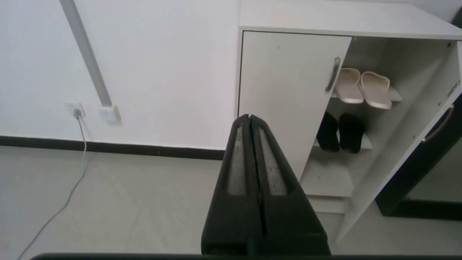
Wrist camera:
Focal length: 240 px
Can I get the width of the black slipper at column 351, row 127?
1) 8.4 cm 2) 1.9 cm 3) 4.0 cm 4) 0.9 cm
1
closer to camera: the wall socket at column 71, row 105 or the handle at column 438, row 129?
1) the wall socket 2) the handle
2
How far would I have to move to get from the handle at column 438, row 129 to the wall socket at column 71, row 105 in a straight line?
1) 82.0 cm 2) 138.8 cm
2
